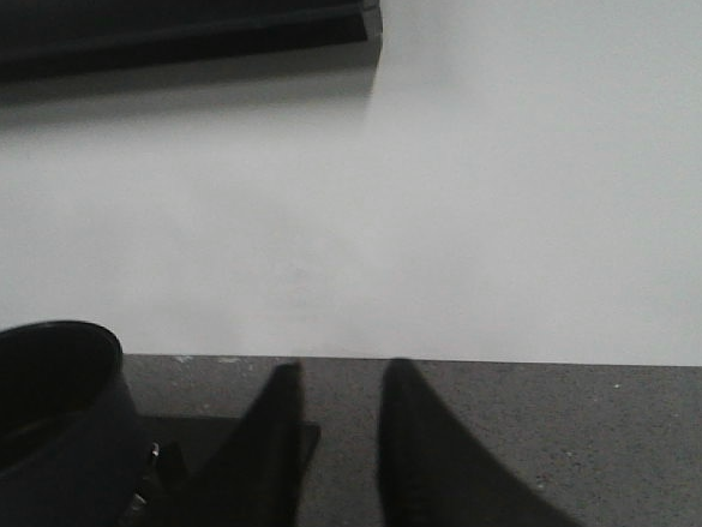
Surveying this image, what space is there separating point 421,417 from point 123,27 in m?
0.455

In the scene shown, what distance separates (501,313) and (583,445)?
0.449ft

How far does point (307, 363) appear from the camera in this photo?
61.3 cm

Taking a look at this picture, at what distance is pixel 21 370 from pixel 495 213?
0.391 meters

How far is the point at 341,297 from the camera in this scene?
58.5cm

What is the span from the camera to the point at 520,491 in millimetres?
80

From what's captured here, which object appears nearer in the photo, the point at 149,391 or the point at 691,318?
the point at 691,318

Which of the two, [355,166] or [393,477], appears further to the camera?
[355,166]

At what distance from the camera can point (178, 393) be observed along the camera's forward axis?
0.598m

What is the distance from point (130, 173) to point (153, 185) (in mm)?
25

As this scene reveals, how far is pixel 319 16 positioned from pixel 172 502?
1.254 ft

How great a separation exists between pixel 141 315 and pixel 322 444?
27.7 cm

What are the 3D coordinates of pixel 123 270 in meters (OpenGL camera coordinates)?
(-0.245, -0.008, -0.634)

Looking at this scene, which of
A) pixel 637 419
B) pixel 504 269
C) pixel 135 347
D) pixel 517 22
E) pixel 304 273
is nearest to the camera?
pixel 517 22

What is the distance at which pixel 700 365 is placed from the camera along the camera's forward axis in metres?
0.533

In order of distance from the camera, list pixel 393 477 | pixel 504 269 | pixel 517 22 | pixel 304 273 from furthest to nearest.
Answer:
1. pixel 304 273
2. pixel 504 269
3. pixel 517 22
4. pixel 393 477

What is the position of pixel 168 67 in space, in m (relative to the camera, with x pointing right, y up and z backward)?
(-0.161, 0.173, -0.517)

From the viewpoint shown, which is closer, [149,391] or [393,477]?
[393,477]

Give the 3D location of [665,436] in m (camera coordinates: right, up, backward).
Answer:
(0.241, -0.132, -0.459)

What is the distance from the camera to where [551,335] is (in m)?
0.552

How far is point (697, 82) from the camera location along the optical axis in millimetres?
436

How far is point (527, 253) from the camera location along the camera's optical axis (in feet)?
1.712

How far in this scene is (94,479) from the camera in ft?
0.243
